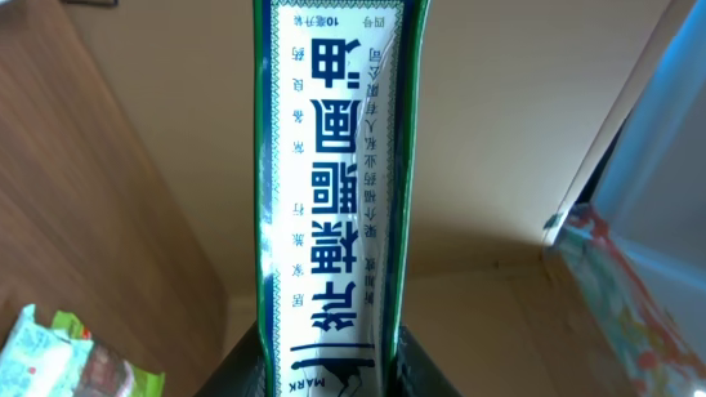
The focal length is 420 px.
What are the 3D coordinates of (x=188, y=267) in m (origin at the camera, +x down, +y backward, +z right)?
(0.128, -0.762, -0.305)

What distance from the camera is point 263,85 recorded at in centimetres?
6.9

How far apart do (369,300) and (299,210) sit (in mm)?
21

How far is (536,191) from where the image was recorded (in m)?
0.786

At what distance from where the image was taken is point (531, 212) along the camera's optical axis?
0.832 m

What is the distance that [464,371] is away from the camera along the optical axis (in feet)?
2.607

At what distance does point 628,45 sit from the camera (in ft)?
1.878

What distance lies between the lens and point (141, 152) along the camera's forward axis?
0.621m

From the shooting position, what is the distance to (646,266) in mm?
2664

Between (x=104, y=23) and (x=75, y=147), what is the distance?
6.10 inches

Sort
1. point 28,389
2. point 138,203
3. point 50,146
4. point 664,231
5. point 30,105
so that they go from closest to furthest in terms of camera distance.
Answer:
point 28,389
point 30,105
point 50,146
point 138,203
point 664,231

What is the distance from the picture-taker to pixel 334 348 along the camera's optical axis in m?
0.077

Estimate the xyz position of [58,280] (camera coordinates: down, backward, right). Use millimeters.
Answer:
(85, -416, -304)

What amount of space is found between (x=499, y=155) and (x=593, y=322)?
1.345 feet

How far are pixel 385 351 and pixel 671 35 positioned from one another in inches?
27.19

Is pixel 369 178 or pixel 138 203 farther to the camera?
pixel 138 203

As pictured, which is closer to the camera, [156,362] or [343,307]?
[343,307]

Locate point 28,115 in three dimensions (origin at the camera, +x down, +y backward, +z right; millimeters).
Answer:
(-83, -394, -324)

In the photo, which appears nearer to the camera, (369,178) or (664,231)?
(369,178)

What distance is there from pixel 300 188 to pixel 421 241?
2.647 ft

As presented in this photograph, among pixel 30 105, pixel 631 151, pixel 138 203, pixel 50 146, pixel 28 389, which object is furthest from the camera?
pixel 631 151

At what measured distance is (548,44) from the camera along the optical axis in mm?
556

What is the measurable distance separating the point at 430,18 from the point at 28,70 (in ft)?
1.468
